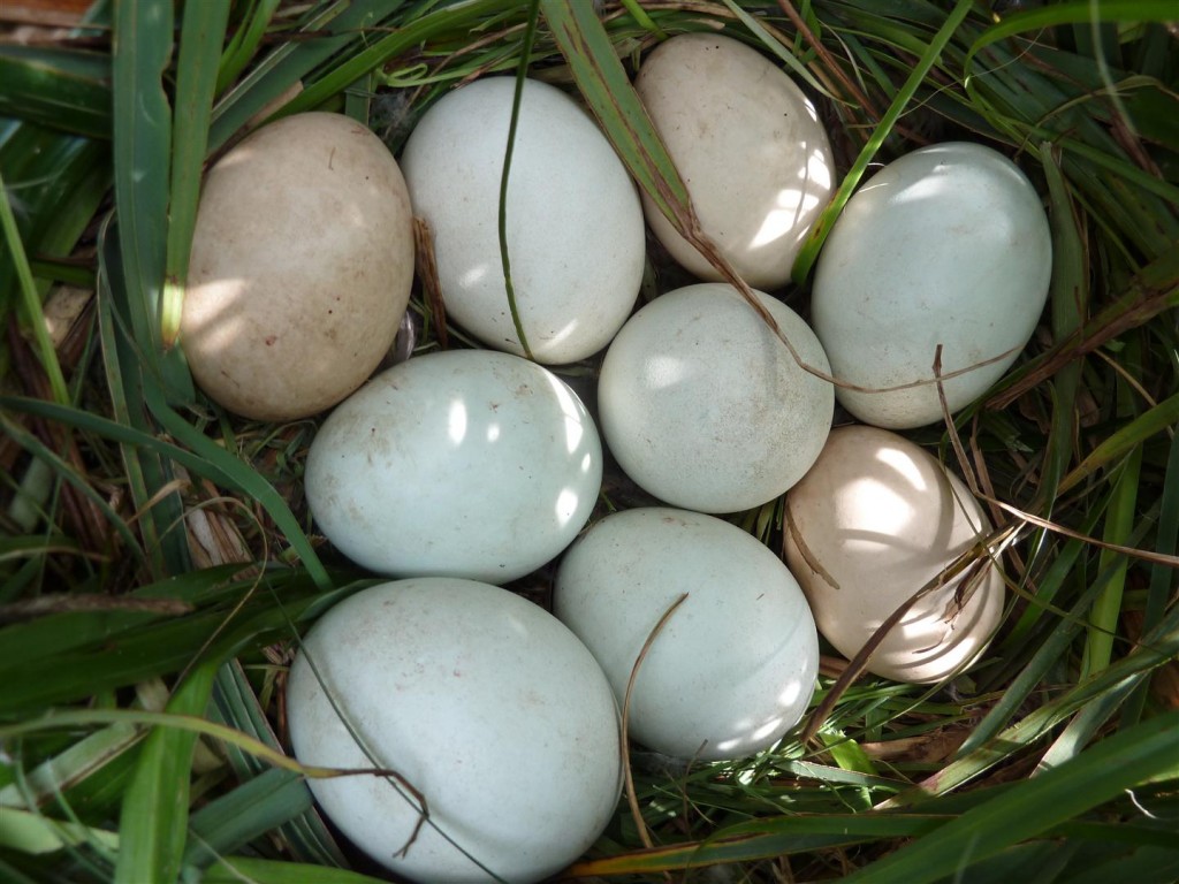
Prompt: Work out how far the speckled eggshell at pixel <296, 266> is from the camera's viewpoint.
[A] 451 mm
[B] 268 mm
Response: [B]

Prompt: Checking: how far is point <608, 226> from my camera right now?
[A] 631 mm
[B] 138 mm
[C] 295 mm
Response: [C]

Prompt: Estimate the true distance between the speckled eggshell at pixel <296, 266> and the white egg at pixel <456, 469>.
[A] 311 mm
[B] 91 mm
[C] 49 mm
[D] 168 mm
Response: [C]

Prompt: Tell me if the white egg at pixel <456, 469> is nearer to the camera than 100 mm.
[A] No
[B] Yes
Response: [A]

